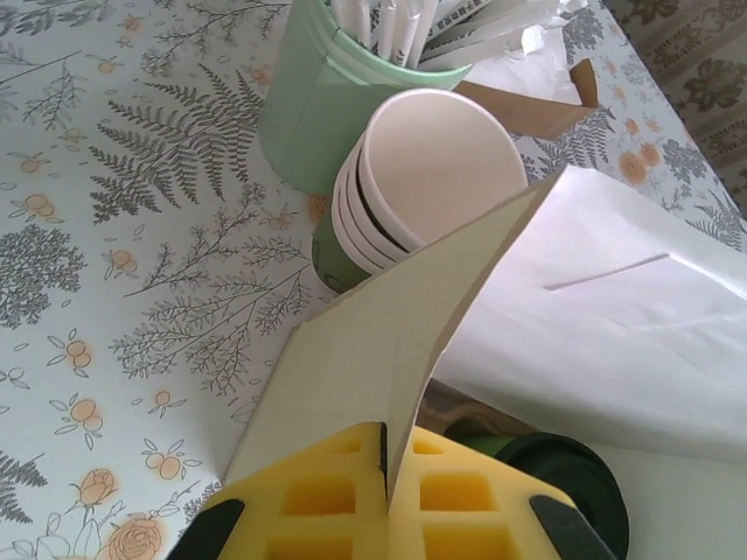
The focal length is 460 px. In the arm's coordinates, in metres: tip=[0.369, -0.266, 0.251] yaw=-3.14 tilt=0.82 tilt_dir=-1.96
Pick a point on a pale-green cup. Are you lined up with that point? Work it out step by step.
Pale-green cup: at (330, 84)
Spot straight below the gripper: (254, 429)
Error right in the image ≈ 0.014 m
Error up in the image ≈ 0.175 m
Image right, in the arm's axes = (cos(yaw), sin(yaw)) = (cos(-3.14), sin(-3.14)) = (-1.000, -0.002)
Image up, in the arm's axes = (-sin(yaw), cos(yaw)) = (0.002, -1.000)
Move = error right · image right + error up · image up = 0.014 · (-1.000, -0.002) + 0.175 · (0.002, -1.000) = (-0.014, -0.175) m
Goal = tip + move = (0.369, -0.266) + (-0.014, -0.175) = (0.355, -0.441) m
Distance to move = √((-0.014)² + (-0.175)²) = 0.176 m
Lined up (within 0.02 m)? 0.176 ≥ 0.02, so no
